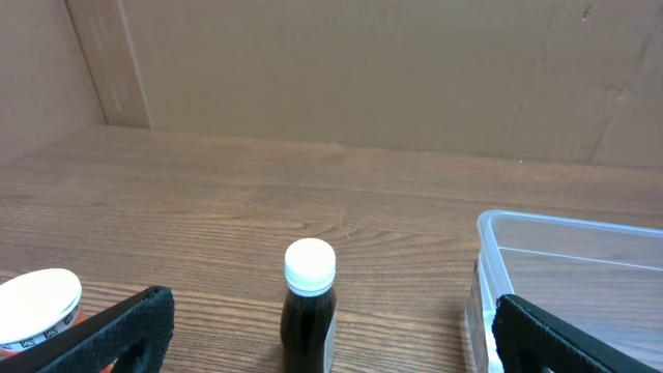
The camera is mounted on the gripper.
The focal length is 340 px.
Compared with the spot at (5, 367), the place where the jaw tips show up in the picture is higher.
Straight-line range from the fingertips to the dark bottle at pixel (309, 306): 0.10 m.
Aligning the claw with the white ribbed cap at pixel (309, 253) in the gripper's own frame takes 0.01 m to the left and 0.05 m down.
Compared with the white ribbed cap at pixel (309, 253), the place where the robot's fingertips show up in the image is lower.
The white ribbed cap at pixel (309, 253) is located 0.10 m from the end effector's fingertips.
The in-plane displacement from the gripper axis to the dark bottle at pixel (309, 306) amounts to 0.01 m to the left and 0.07 m down.
